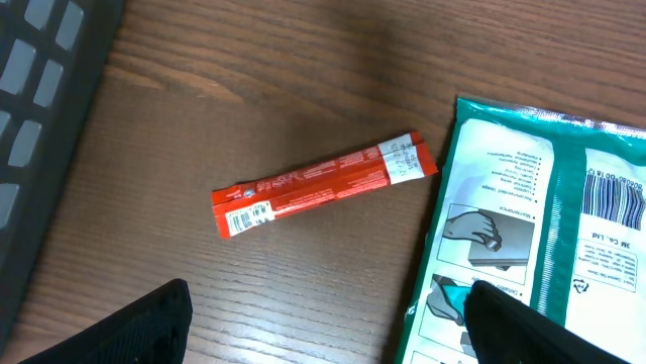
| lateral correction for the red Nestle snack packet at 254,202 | Left |
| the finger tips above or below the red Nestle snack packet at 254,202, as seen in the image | Below |
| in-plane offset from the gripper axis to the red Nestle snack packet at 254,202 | 48 mm left, 41 mm down |
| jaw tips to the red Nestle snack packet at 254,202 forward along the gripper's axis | 129 mm |
